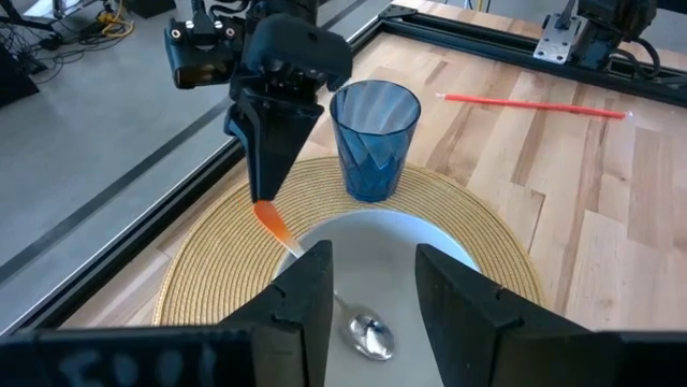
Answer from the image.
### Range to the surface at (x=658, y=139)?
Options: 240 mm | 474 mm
474 mm

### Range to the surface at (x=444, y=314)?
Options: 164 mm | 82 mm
82 mm

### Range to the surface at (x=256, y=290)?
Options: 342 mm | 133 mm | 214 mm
342 mm

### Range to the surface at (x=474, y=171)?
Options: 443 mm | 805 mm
443 mm

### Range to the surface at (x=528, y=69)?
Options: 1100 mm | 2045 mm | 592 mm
592 mm

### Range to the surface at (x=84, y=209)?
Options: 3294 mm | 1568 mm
1568 mm

